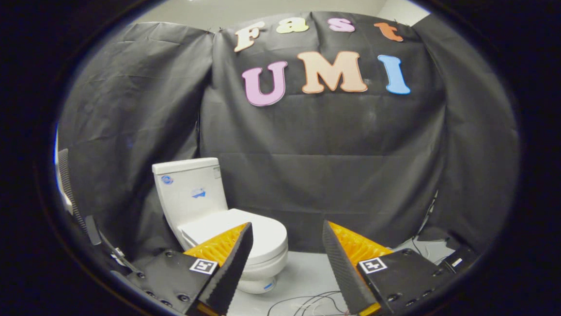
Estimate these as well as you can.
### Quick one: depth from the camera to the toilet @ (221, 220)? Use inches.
24.8

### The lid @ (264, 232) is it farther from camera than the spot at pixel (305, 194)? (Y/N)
N.

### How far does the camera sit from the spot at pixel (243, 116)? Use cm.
93.0

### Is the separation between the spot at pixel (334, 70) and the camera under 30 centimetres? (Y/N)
N.

